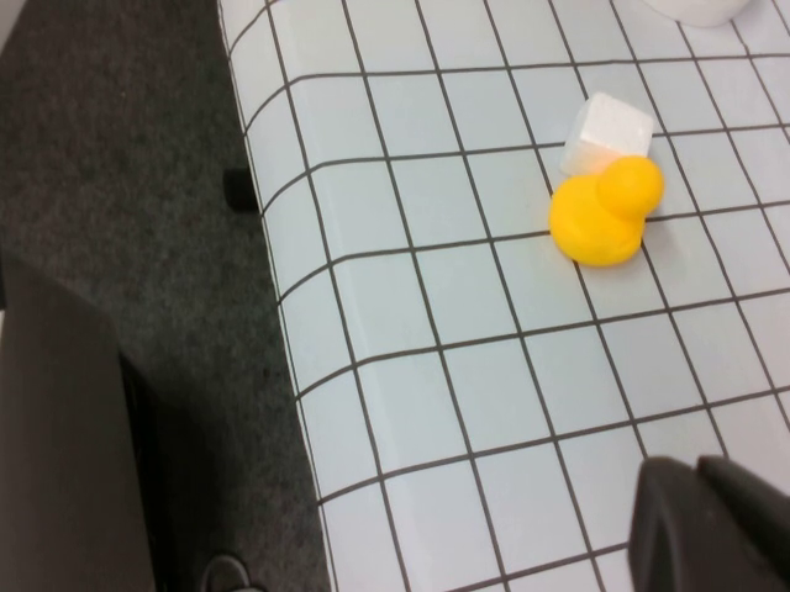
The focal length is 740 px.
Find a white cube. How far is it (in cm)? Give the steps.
Pixel: (610, 130)
Endpoints: (595, 173), (625, 104)
Size in the image = √((625 - 595)² + (173 - 104)²) = 75 px
Physical size ≈ 3.7 cm
Depth = focal length · physical size / size in the image = 740 · 3.7 / 75 = 36.5 cm
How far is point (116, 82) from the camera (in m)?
1.102
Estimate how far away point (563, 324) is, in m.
0.370
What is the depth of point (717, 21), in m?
0.467
